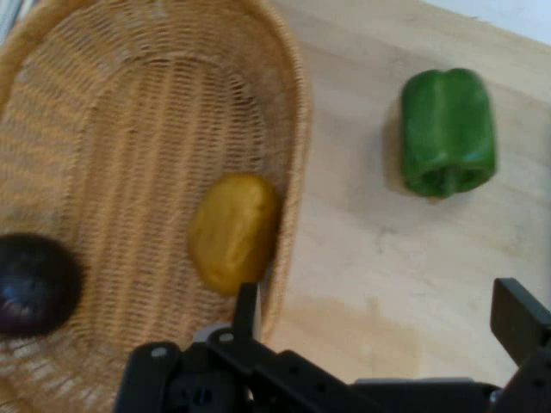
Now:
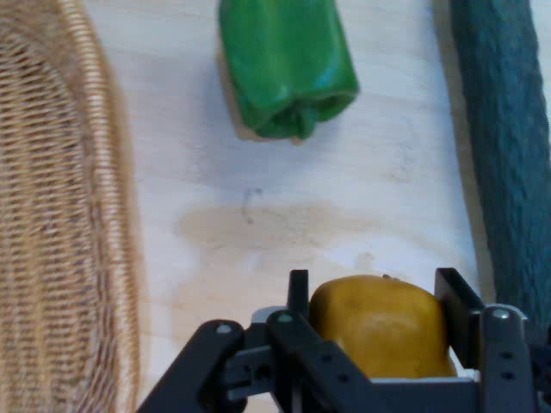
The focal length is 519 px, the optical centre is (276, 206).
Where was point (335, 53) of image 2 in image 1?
[486, 139]
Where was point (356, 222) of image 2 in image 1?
[466, 275]
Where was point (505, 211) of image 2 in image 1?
out of view
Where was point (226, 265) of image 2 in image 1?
[352, 280]
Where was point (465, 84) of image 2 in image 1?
out of view
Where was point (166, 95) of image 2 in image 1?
[341, 145]
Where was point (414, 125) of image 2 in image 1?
[530, 213]
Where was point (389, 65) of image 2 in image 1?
[519, 164]
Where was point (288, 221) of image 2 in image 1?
[410, 260]
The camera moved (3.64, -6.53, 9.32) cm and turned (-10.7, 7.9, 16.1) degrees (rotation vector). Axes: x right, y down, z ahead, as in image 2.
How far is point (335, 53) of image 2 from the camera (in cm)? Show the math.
In image 1: (486, 139)
Lens distortion: small
Without the rotation = (486, 139) rotated by (10.7, -7.9, -16.1) degrees = (376, -4)
Disparity in y = -4 - 53 = -57 px
Pixels from centre = -4 - 206 = -210 px
Depth = (focal length * move down - pixels from centre * move ahead) / disparity = (519 * (-6.53) - (-210) * 9.32) / (-57) = (-3389.07 - (-1957.2)) / (-57) = -1431.87 / (-57) = 25.1 cm
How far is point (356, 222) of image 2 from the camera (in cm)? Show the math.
In image 1: (466, 275)
Lens distortion: small
Without the rotation = (466, 275) rotated by (10.7, -7.9, -16.1) degrees = (387, 134)
Disparity in y = 134 - 222 = -88 px
Pixels from centre = 134 - 206 = -72 px
Depth = (focal length * move down - pixels from centre * move ahead) / disparity = (519 * (-6.53) - (-72) * 9.32) / (-88) = (-3389.07 - (-671.04)) / (-88) = -2718.03 / (-88) = 30.9 cm
